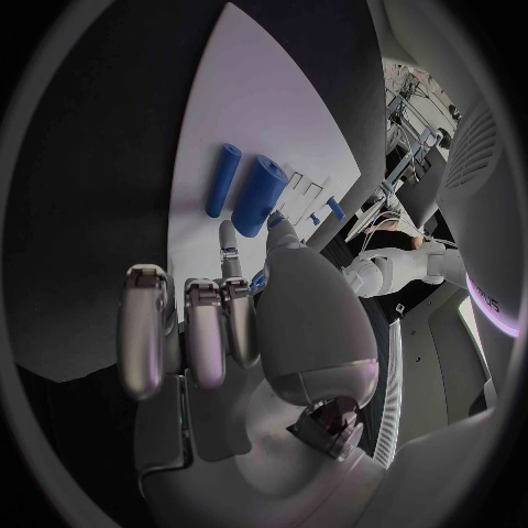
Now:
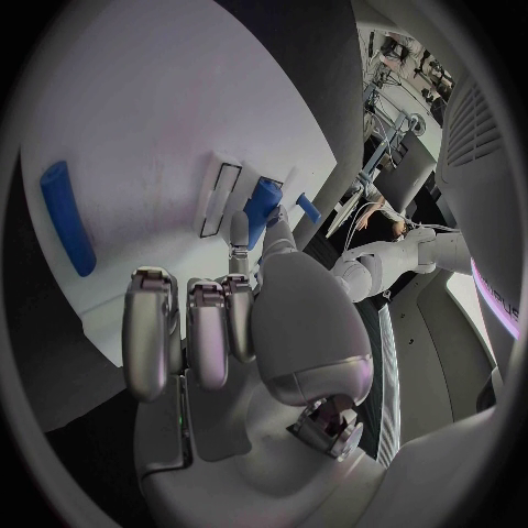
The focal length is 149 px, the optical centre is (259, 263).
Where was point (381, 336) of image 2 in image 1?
[389, 348]
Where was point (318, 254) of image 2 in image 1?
[335, 257]
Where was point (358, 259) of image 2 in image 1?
[372, 259]
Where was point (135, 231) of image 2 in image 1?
[234, 201]
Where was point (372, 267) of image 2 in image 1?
[384, 269]
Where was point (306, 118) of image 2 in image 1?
[341, 143]
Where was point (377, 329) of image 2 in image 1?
[386, 341]
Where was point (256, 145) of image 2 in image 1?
[310, 161]
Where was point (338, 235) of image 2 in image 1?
[356, 242]
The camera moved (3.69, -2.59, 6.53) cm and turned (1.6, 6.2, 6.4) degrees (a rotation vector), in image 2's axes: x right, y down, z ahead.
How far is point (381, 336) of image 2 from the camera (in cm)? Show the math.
In image 1: (389, 348)
Lens distortion: too large to triangulate
Depth ≈ 199.8 cm
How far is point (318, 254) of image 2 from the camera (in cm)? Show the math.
In image 1: (335, 257)
Lens distortion: too large to triangulate
Depth ≈ 194.6 cm
